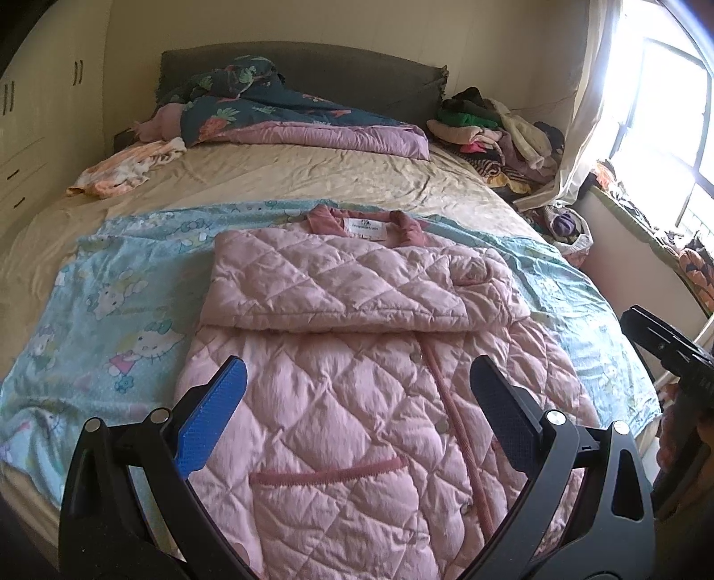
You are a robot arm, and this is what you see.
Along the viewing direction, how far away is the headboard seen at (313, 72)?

144.7 cm

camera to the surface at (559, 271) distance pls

62.1 cm

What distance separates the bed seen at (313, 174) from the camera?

82.3 cm

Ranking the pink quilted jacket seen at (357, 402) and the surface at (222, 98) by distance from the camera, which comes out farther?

the surface at (222, 98)

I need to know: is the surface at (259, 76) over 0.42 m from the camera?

yes

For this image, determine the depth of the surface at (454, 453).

22.7 cm

